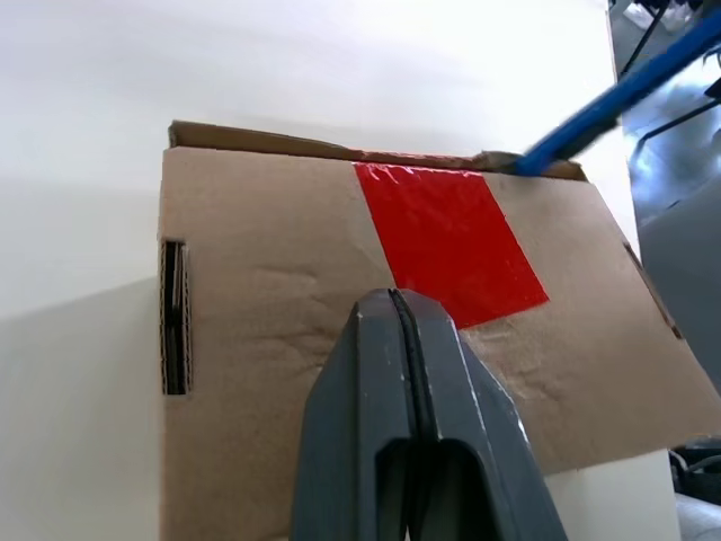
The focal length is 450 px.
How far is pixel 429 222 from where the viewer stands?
126 millimetres

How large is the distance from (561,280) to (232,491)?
105mm

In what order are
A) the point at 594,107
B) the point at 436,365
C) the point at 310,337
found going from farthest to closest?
the point at 594,107 > the point at 310,337 > the point at 436,365

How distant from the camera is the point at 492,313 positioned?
117 mm

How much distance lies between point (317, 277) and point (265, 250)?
0.045 feet

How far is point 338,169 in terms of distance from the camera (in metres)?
0.12

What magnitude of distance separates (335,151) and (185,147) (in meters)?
0.04

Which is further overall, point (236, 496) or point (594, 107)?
point (594, 107)

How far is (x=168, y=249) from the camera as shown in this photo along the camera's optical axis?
0.10 metres

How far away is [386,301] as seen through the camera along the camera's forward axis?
9.3 centimetres

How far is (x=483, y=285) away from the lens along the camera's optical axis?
12.1 centimetres

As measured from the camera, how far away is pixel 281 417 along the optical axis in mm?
87

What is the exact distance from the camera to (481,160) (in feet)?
0.50

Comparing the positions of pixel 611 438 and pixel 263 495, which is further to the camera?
pixel 611 438

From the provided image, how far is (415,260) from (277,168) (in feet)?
0.14

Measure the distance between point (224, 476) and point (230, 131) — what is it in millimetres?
87

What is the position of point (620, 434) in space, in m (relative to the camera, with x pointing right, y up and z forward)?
(0.065, -0.040, 0.110)

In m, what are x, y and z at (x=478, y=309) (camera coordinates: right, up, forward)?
(0.031, -0.009, 0.117)

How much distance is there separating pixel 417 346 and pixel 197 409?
0.142ft

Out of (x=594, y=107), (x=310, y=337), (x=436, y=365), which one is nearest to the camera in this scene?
(x=436, y=365)

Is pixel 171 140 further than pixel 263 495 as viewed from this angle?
Yes

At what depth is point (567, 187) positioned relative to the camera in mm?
158

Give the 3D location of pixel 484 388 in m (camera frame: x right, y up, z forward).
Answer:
(0.019, -0.017, 0.066)
